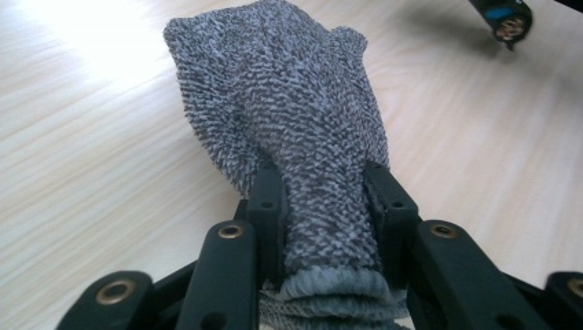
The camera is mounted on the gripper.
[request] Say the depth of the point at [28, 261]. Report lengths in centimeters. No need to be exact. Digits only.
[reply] 13
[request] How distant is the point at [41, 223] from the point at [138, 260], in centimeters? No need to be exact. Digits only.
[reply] 5
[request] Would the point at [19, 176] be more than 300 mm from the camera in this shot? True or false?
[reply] false
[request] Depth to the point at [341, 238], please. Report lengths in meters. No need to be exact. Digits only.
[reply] 0.08
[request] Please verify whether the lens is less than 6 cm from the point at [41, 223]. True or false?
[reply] false
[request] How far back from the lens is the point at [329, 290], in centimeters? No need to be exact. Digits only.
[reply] 7
